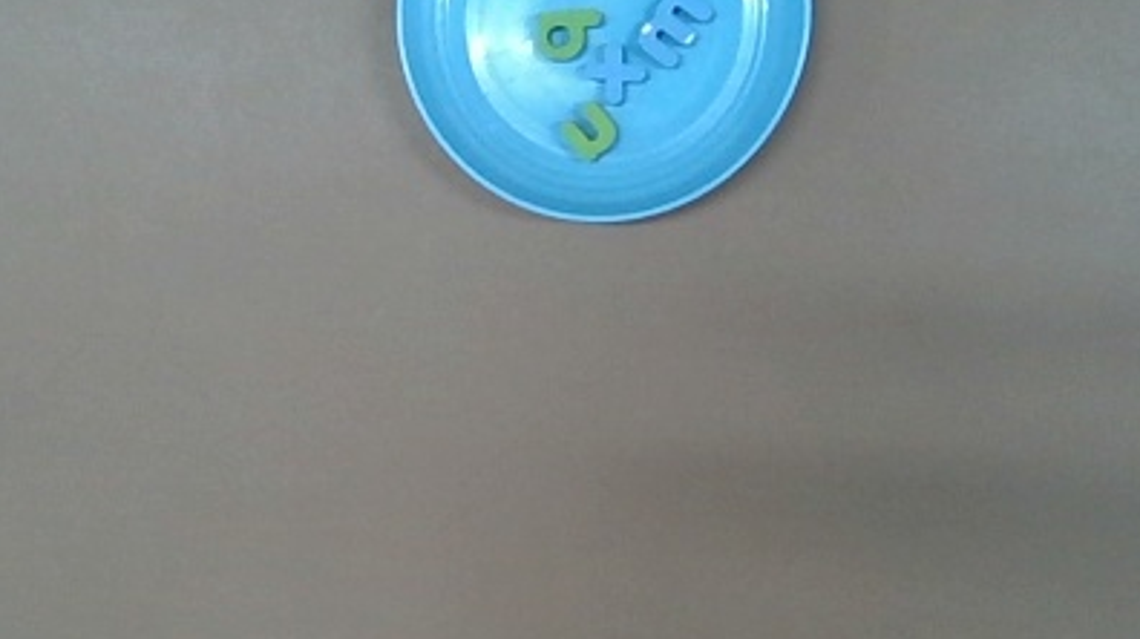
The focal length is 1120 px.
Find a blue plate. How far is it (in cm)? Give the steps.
Position in the image: (605, 4)
Opposite edges: (398, 10), (810, 10)
Size in pixels = 810 − 398 = 412 px
Physical size ≈ 20.0 cm
Distance = focal length × physical size / size in pixels = 1120 × 20.0 / 412 = 54.4 cm
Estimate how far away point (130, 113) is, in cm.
58.5
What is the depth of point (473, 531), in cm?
60.9
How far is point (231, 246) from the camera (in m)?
0.593
